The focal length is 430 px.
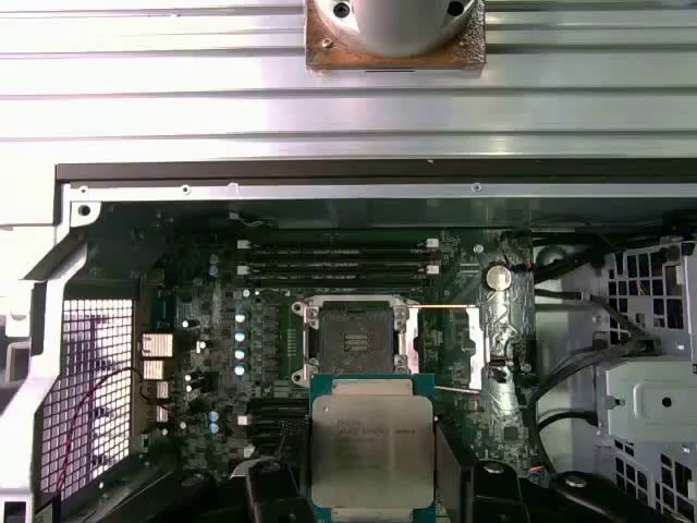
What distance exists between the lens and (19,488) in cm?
19.8

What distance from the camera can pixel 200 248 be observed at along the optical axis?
354 millimetres

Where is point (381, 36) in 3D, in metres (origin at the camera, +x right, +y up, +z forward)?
(0.029, 0.188, 0.353)

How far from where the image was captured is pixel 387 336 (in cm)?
34.1

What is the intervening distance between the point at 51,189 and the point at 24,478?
0.447 ft

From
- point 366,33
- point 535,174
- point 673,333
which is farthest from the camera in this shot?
point 366,33

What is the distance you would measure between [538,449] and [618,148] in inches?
10.49

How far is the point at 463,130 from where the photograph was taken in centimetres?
38.1

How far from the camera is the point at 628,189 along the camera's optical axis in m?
0.20

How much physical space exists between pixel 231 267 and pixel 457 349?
194mm

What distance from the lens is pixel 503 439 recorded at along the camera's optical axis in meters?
0.34

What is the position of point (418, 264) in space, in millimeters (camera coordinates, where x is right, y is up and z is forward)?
(58, 1, 345)

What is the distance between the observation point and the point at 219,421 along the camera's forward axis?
34.0 centimetres

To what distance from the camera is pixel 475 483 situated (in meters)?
0.10

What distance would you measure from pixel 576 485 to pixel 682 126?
408 millimetres

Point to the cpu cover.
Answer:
(476, 349)

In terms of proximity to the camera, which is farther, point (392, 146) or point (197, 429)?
point (392, 146)

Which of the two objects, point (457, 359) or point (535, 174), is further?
point (457, 359)
